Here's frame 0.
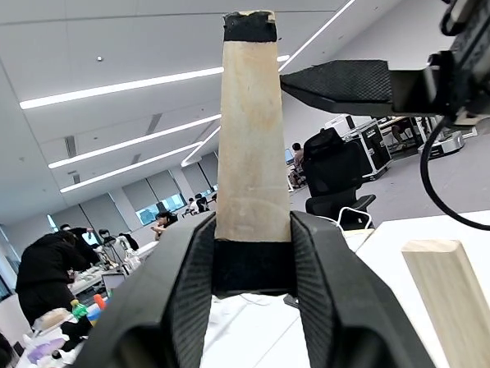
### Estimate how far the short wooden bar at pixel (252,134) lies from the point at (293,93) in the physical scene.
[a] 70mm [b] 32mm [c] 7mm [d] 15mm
a

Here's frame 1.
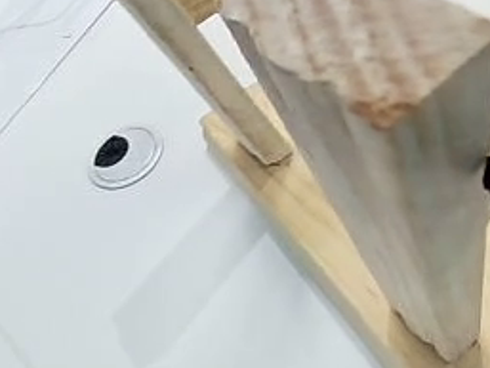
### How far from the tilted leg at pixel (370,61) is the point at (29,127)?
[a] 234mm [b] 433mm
b

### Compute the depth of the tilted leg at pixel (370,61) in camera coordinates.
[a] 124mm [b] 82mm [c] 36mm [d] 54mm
b

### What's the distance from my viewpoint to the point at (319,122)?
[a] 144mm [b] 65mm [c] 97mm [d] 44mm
c

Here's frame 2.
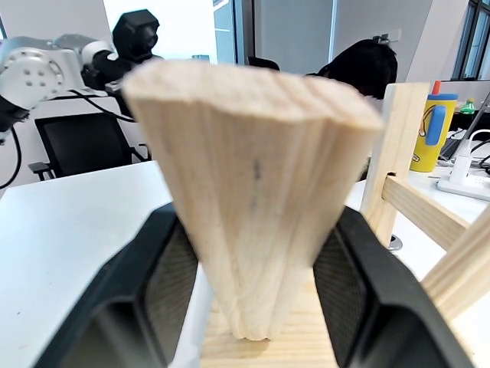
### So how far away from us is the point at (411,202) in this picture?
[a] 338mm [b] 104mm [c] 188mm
c

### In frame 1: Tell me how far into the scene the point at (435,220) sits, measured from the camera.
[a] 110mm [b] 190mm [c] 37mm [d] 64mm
a

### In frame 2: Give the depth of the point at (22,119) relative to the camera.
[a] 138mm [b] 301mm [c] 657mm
b

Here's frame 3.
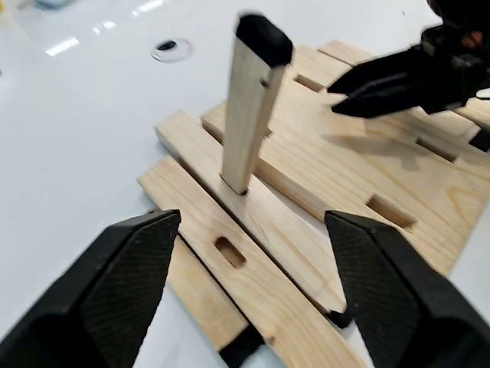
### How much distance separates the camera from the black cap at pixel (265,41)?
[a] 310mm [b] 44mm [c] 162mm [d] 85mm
d

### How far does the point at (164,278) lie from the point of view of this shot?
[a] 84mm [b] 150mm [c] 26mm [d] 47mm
a

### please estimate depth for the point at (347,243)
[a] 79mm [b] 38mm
a

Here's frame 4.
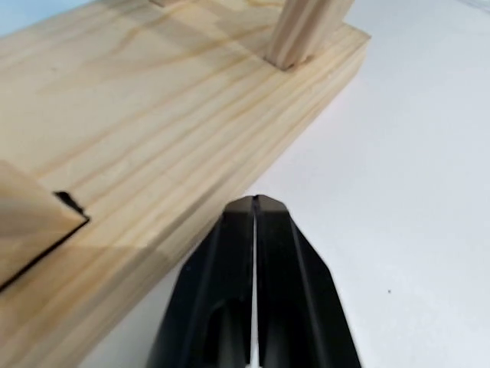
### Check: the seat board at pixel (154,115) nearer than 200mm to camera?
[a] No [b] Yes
b

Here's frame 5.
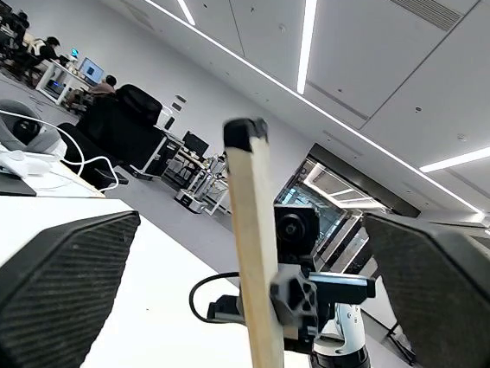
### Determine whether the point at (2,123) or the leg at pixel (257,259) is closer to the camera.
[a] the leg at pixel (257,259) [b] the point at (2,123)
a

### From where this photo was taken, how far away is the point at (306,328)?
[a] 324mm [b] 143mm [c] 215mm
b

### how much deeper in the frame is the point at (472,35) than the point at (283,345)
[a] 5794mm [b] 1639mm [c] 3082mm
b

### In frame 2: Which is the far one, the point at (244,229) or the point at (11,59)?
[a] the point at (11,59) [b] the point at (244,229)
a

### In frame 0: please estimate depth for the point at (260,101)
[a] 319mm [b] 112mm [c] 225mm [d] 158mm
b

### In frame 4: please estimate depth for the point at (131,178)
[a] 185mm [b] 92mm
b

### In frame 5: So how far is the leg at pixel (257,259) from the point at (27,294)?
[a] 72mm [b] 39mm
a

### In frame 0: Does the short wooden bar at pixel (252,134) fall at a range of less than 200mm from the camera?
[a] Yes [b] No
a

